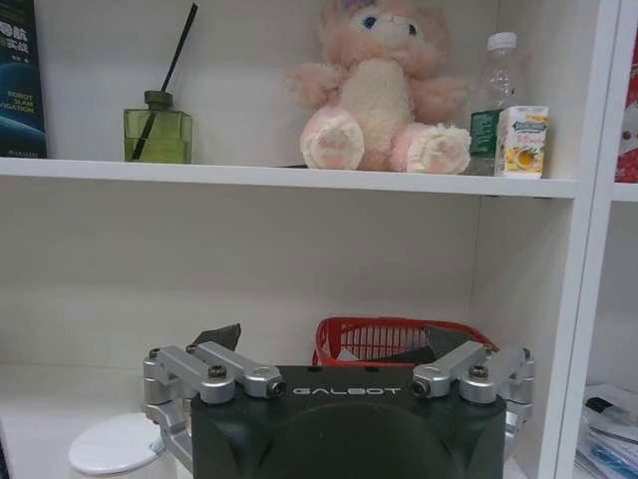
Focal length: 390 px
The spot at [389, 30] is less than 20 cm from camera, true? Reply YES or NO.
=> NO
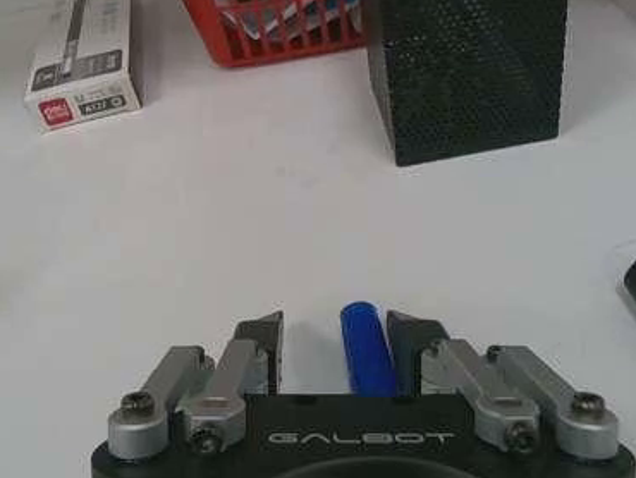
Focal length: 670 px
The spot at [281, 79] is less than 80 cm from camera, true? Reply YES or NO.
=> YES
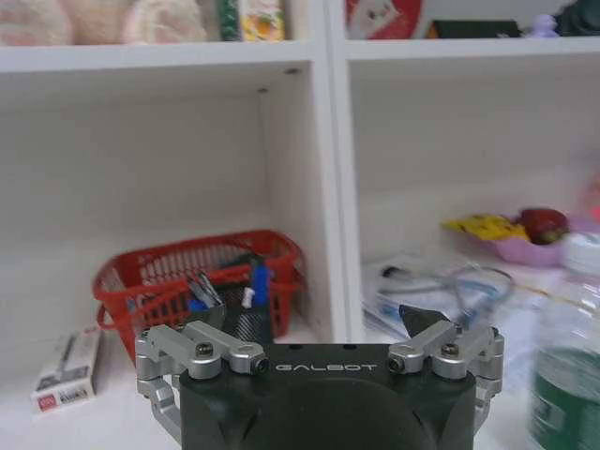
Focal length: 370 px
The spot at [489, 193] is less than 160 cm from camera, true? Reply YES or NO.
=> YES
